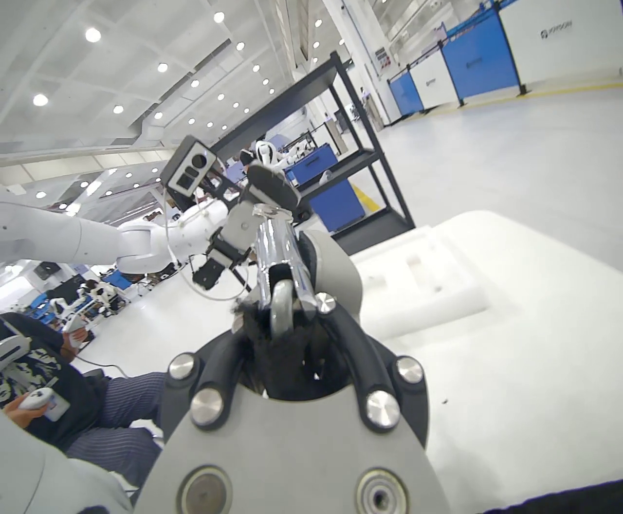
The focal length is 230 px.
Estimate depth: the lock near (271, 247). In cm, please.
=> Roughly 11.0cm from the viewpoint.
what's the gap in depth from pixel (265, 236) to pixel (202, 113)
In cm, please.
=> I'd say 584.5cm.
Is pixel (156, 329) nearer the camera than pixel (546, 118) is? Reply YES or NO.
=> NO
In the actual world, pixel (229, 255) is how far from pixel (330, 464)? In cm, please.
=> Roughly 23.8cm in a straight line.
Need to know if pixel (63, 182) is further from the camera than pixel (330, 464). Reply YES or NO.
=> YES
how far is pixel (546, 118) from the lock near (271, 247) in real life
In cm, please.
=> Around 303.5cm.
